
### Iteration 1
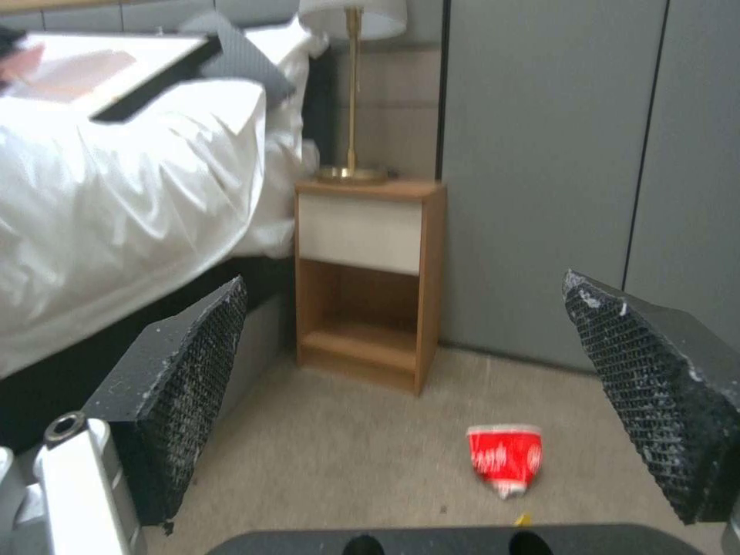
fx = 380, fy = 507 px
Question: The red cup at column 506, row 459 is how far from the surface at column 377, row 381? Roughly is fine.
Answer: Best guess: 40 cm.

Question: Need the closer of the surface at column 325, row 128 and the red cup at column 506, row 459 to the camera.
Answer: Going with the red cup at column 506, row 459.

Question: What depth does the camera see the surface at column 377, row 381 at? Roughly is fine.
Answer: Somewhere near 110 cm.

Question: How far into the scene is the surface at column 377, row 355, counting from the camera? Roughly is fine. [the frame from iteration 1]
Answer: The surface at column 377, row 355 sits about 110 cm away.


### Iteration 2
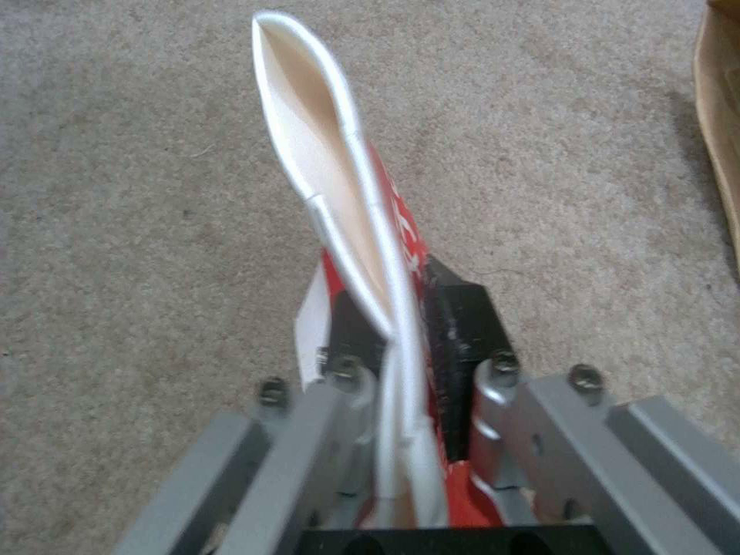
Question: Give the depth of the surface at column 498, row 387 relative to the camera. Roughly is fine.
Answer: The camera is 8 cm from the surface at column 498, row 387.


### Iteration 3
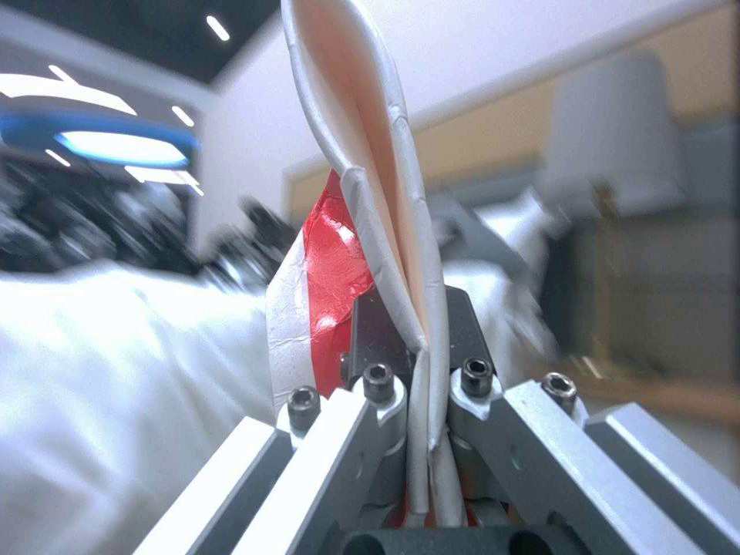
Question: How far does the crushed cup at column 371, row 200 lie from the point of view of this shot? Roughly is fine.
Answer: About 12 cm.


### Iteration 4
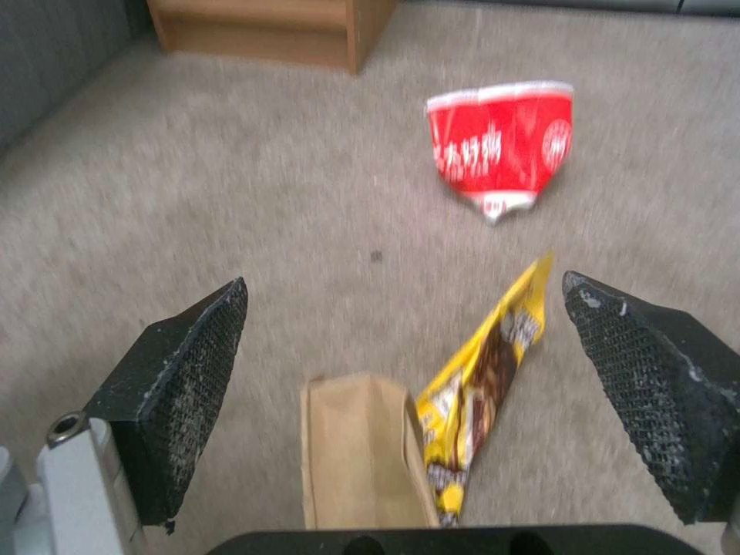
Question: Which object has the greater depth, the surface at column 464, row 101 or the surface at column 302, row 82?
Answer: The surface at column 302, row 82 is deeper.


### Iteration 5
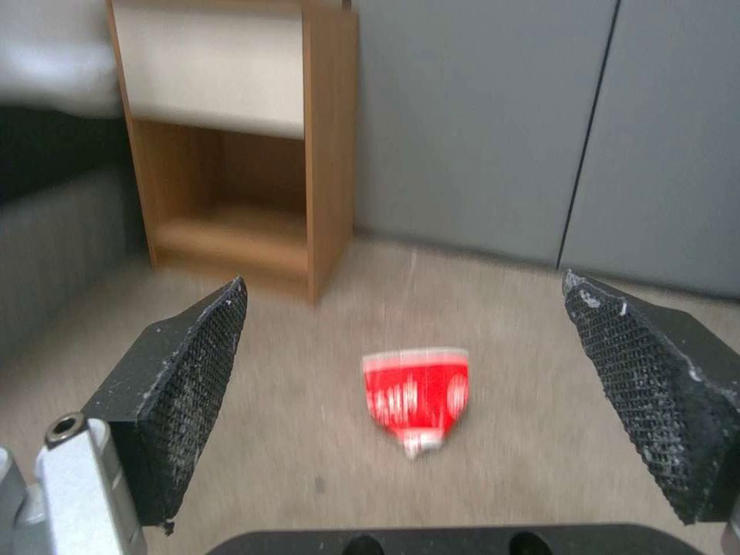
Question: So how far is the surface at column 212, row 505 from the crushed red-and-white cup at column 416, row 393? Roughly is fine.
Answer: About 29 cm, straight-line.

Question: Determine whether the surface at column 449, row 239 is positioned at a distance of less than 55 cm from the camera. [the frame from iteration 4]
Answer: yes

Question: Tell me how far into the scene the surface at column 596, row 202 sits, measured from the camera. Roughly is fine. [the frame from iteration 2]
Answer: Somewhere near 22 cm.

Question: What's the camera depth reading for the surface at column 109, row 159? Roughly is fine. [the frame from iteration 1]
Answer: About 58 cm from the camera.

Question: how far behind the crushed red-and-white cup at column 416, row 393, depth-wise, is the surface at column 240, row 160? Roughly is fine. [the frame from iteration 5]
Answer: Estimated 42 cm.

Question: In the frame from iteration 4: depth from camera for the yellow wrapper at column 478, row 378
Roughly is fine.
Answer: 27 cm from the camera.

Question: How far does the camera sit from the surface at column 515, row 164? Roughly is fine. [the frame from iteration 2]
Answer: Maybe 24 cm.

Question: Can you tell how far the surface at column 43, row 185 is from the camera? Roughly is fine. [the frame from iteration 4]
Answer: 46 cm.

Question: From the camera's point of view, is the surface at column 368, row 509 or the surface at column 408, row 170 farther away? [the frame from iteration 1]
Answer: The surface at column 408, row 170 is farther.

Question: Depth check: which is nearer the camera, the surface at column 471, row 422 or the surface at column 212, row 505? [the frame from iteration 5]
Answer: The surface at column 212, row 505, I think.

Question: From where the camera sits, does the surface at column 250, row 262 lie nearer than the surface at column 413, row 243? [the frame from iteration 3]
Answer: no

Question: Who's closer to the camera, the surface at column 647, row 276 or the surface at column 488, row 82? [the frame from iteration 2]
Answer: The surface at column 647, row 276, by the look of it.

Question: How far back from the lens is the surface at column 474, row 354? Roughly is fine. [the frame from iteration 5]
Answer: Approximately 69 cm.

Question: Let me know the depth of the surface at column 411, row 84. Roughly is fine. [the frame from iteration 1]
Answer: Around 113 cm.

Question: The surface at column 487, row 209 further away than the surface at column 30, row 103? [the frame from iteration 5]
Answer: yes

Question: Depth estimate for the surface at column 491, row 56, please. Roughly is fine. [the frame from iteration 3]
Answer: Approximately 135 cm.

